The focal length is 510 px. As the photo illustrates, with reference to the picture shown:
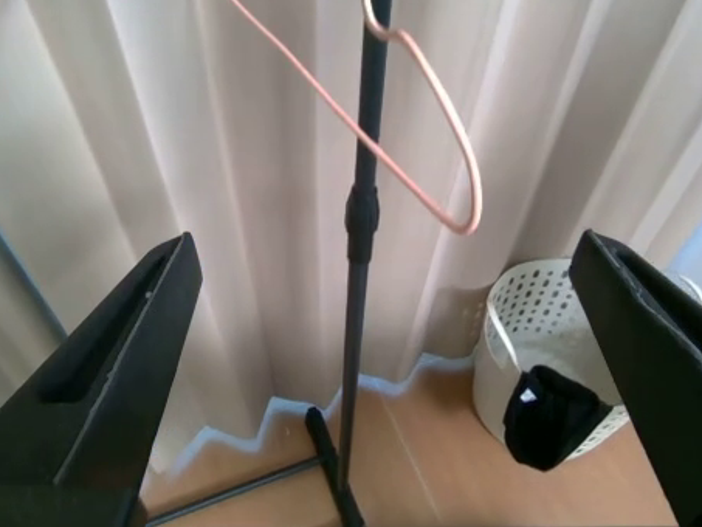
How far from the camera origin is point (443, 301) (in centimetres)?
116.9

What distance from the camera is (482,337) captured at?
1086mm

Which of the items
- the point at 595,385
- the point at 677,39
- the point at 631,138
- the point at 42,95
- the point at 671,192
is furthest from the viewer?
the point at 595,385

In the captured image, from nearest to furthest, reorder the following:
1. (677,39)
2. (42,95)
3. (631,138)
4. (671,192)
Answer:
(42,95)
(677,39)
(631,138)
(671,192)

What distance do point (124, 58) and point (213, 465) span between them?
939 millimetres

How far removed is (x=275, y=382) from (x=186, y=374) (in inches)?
10.04

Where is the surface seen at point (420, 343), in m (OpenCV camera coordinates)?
(0.166, 0.193, 1.228)

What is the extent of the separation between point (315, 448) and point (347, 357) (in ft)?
1.909

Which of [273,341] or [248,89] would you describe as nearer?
[248,89]

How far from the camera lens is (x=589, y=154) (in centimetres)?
92.5

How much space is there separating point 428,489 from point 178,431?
22.13 inches

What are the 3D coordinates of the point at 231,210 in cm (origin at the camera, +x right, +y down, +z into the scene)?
(-18.0, -8.1, 76.2)

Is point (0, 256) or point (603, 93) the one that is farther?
point (603, 93)

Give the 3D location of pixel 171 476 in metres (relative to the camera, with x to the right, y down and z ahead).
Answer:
(-0.405, 0.478, 1.124)

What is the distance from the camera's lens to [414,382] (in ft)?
4.311

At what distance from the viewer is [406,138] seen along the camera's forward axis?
0.765 metres

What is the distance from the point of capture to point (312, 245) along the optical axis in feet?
2.586

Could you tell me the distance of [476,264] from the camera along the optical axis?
3.484ft

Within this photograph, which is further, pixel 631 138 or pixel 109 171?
pixel 631 138

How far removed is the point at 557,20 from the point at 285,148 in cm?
40.3

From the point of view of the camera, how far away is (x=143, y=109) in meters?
0.529

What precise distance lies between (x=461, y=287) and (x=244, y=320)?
0.484m

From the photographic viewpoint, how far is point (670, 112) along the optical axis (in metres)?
0.903
